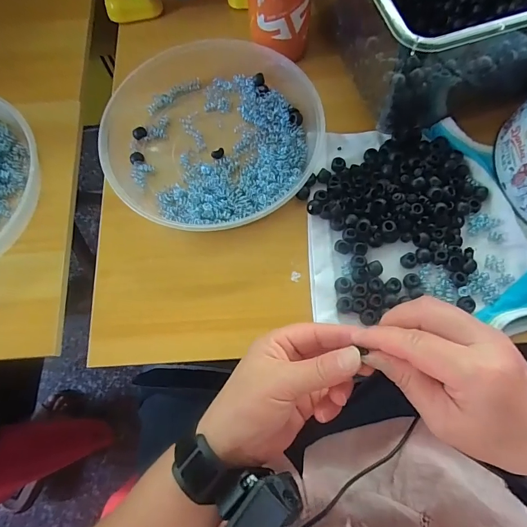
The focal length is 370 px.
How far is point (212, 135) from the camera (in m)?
0.384
